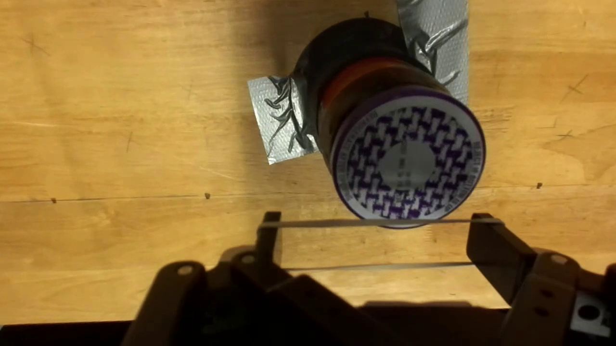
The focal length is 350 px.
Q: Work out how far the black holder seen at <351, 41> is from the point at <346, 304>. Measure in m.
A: About 0.188 meters, straight-line.
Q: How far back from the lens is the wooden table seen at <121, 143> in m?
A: That's 0.287 meters.
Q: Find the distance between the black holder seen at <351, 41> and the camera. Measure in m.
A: About 0.231 meters from the camera.
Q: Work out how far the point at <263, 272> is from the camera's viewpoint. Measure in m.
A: It's about 0.107 meters away.
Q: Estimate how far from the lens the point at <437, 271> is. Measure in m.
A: About 0.356 meters from the camera.
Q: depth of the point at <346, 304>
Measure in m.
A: 0.087 meters, roughly.
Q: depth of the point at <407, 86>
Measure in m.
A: The camera is 0.141 meters from the point at <407, 86>.
